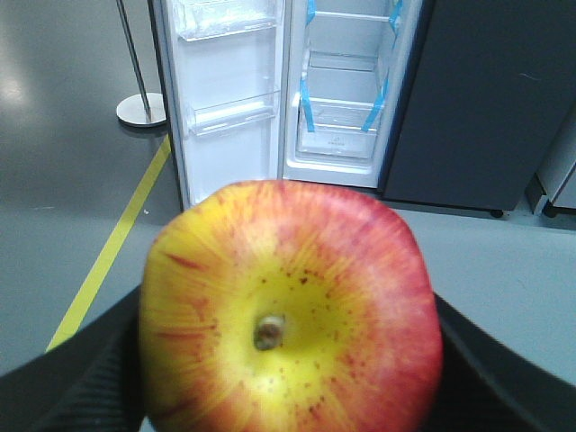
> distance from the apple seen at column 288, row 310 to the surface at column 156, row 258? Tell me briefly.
Approximately 3.0 cm.
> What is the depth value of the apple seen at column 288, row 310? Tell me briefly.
It's about 9.3 cm away.
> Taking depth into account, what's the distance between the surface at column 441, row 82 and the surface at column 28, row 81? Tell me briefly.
Roughly 203.3 cm in a straight line.
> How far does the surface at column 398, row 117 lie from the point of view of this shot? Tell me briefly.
The camera is 146.7 cm from the surface at column 398, row 117.
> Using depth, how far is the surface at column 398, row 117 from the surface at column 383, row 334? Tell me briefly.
Roughly 145.6 cm.
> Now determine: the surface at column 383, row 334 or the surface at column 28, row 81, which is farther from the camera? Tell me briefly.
The surface at column 28, row 81 sits farther back.
